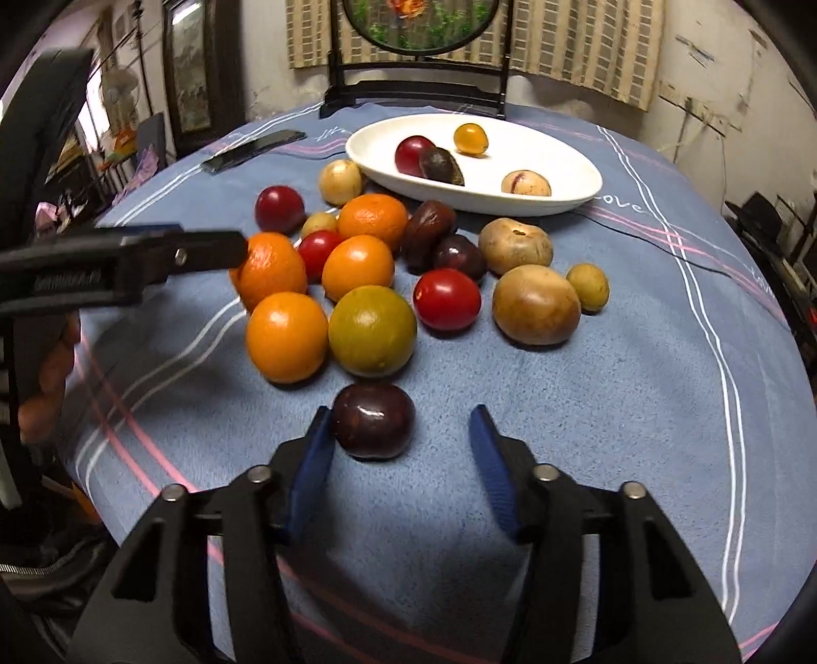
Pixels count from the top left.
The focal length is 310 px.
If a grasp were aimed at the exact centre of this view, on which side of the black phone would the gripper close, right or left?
Right
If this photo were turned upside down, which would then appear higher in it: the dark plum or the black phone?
The dark plum
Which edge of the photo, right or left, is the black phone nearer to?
Left
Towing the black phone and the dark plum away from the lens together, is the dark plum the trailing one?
Yes
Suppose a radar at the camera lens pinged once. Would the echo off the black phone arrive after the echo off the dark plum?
Yes
